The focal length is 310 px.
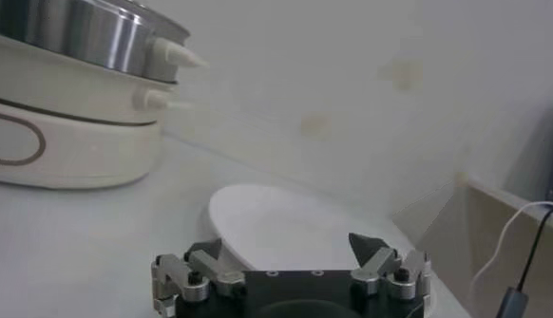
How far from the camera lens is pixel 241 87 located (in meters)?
0.721

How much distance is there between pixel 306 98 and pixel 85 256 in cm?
55.8

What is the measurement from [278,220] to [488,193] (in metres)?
0.492

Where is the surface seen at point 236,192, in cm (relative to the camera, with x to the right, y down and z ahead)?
(-6.2, 5.1, 48.1)

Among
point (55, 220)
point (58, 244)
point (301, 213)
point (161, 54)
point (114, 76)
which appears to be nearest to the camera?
point (58, 244)

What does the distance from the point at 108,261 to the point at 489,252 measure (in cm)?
76.1

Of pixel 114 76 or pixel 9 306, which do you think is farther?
pixel 114 76

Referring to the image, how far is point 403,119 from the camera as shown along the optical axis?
0.728 metres

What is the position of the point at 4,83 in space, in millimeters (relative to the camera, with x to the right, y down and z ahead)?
(-257, -72, 292)

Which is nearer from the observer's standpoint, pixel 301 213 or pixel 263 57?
pixel 301 213

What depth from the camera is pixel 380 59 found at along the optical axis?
704 millimetres

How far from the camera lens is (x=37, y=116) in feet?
1.013

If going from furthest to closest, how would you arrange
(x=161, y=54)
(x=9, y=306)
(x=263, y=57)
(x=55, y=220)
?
(x=263, y=57), (x=161, y=54), (x=55, y=220), (x=9, y=306)

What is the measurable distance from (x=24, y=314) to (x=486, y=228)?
81.4 cm

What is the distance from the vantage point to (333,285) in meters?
0.152

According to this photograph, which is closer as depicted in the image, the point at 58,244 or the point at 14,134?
the point at 58,244

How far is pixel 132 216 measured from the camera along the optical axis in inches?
14.03

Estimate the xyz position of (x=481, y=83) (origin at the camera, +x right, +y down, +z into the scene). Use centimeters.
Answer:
(46.2, -17.1, 71.1)

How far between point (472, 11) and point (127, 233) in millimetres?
788

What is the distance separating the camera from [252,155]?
0.749 meters

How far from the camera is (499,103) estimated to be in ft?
2.361

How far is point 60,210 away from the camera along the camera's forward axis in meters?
0.320

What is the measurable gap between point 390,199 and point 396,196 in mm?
17
